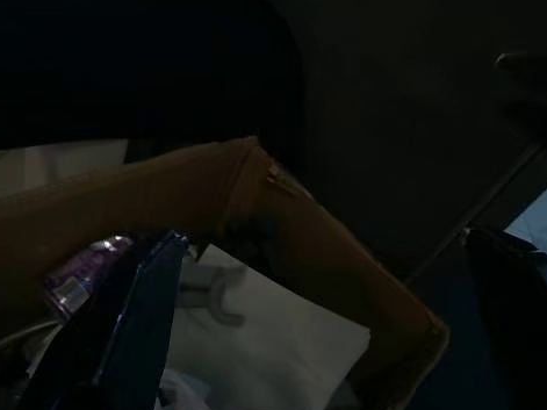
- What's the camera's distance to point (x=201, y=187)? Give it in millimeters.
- 509 millimeters
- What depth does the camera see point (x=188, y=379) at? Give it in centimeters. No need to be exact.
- 34 centimeters
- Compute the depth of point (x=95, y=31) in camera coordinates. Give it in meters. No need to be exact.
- 0.42 meters
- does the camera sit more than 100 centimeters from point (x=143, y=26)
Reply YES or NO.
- NO
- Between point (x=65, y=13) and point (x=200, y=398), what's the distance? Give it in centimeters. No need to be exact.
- 33 centimeters
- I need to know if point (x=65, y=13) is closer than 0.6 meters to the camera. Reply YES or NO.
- YES
